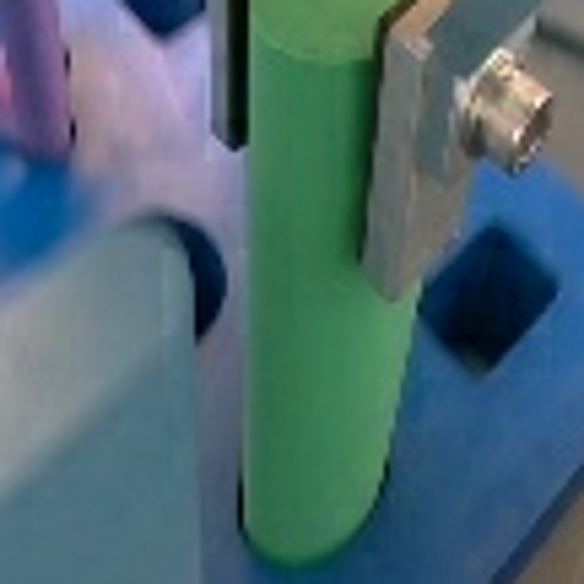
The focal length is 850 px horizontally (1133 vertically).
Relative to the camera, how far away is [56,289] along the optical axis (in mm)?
120

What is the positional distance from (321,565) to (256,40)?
0.120 m

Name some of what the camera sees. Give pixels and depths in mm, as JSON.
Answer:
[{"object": "board", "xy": [581, 375], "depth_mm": 246}]

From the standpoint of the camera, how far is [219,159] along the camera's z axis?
27.6 centimetres

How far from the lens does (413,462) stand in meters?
0.228

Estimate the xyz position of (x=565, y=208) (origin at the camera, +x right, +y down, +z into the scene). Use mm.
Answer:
(88, -20, 276)

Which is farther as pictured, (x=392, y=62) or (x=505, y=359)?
(x=505, y=359)

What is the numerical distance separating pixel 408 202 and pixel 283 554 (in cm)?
10.4

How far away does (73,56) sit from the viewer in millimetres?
295

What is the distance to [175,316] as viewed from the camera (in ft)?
0.396

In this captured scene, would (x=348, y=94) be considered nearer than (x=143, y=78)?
Yes

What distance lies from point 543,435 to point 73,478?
15.7 centimetres

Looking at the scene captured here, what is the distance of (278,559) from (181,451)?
0.082 metres

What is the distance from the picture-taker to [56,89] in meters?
0.259

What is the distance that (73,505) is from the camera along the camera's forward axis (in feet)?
0.388

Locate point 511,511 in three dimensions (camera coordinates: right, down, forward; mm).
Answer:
(58, 44, 224)

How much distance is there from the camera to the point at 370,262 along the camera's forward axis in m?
0.135

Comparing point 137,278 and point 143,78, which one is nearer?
point 137,278
